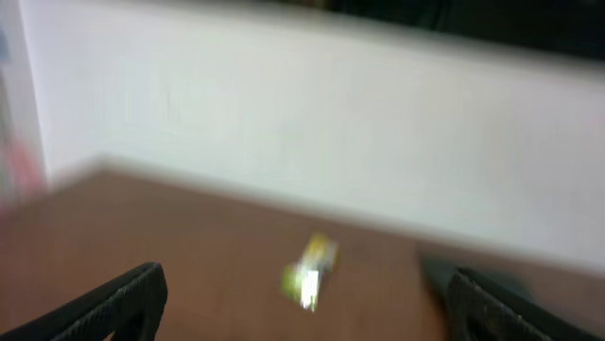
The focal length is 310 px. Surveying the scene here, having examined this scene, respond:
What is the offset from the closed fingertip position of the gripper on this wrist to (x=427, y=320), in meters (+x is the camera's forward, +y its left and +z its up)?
(0.331, -0.173, -0.175)

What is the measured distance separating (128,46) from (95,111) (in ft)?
0.570

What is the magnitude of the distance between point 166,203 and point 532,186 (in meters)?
0.727

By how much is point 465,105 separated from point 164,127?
2.070ft

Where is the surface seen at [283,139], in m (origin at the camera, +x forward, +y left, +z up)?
(0.658, 0.046, 0.067)

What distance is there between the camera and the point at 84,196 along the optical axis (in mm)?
547

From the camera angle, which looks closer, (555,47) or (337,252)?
(337,252)

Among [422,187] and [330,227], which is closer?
[330,227]

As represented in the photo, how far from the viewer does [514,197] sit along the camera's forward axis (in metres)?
0.633

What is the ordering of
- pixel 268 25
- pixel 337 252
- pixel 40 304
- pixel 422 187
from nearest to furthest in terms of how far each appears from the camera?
pixel 40 304 → pixel 337 252 → pixel 268 25 → pixel 422 187

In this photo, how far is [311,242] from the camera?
544 mm

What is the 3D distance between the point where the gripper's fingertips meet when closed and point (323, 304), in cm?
36.0

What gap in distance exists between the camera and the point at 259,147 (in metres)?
0.671

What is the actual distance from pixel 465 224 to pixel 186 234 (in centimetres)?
56.8

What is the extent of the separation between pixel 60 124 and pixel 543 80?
1.028 m

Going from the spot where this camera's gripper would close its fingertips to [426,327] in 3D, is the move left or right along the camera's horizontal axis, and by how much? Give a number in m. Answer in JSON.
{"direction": "right", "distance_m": 0.167}

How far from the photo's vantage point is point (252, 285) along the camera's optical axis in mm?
429

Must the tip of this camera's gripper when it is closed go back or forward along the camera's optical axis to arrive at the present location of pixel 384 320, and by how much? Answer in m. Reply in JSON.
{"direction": "forward", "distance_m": 0.317}

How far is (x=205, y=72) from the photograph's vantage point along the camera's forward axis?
0.632m

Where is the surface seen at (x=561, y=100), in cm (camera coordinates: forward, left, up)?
(56.4, -47.6, 13.0)

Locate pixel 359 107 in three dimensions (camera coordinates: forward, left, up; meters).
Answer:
(0.616, -0.110, 0.127)

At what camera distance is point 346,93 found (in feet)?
2.001

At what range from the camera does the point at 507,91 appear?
570 millimetres

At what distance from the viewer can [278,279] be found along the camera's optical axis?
0.446 m

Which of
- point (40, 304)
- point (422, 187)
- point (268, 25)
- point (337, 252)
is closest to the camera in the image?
point (40, 304)

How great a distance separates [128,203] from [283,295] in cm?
33.8
